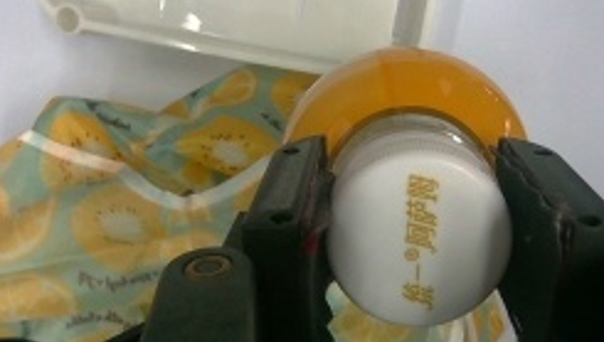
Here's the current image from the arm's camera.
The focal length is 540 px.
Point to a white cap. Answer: (420, 237)
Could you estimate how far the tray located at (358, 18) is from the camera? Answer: About 11.7 inches.
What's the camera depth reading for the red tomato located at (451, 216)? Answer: Not visible.
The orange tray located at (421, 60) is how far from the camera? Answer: No orange tray in view.
